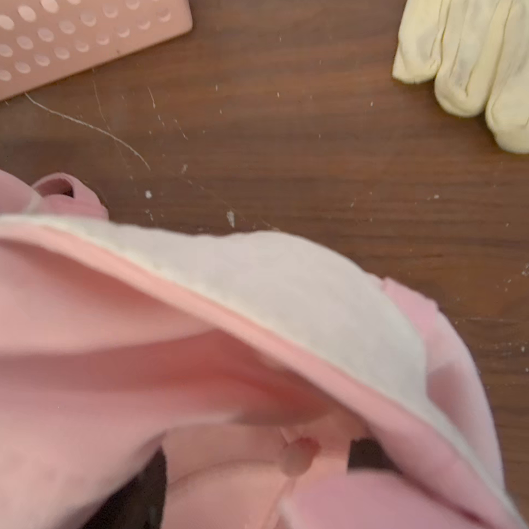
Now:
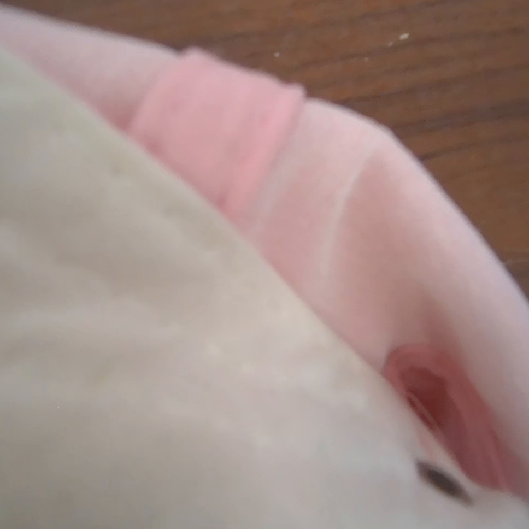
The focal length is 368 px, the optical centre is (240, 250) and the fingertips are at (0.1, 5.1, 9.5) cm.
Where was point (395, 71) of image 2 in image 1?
[430, 211]
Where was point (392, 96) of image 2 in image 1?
[426, 223]
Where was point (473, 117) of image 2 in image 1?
[468, 241]
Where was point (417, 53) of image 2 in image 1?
[442, 206]
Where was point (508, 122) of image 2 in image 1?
[487, 248]
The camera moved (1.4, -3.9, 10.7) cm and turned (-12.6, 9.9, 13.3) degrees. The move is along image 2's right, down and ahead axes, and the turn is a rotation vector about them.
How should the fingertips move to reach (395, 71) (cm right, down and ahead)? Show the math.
Match in image 1: (430, 211)
Lens distortion: small
With the camera's turn undone = (430, 211) rotated by (12.6, -9.9, -13.3) degrees = (341, 96)
Parallax in x = 341 - 395 = -54 px
Pixels from centre = 341 - 240 = 101 px
Depth = (focal length * move right - pixels from centre * move ahead) / parallax = (368 * 1.4 - 101 * 10.7) / (-54) = (515.2 - 1080.7) / (-54) = -565.5 / (-54) = 10.5 cm
Right of the camera ≈ 4.4 cm
Down from the camera ≈ -4.8 cm
Offset = (right, down, depth) - fingertips = (4.4, -4.8, 10.5) - (0.1, 5.1, 9.5) = (4.3, -9.9, 1.0) cm
Would closing now pinch that exact spot? no
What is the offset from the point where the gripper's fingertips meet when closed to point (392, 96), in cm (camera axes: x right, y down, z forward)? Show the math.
Match in image 1: (426, 223)
Lens distortion: small
With the camera's turn undone = (426, 223) rotated by (12.6, -9.9, -13.3) degrees = (340, 109)
Parallax in x = 340 - 392 = -52 px
Pixels from centre = 340 - 240 = 100 px
Depth = (focal length * move right - pixels from centre * move ahead) / parallax = (368 * 1.4 - 100 * 10.7) / (-52) = (515.2 - 1070) / (-52) = -554.8 / (-52) = 10.7 cm
Right of the camera ≈ 4.4 cm
Down from the camera ≈ -4.2 cm
Offset = (right, down, depth) - fingertips = (4.4, -4.2, 10.7) - (0.1, 5.1, 9.5) = (4.3, -9.3, 1.2) cm
Would closing now pinch that exact spot? no
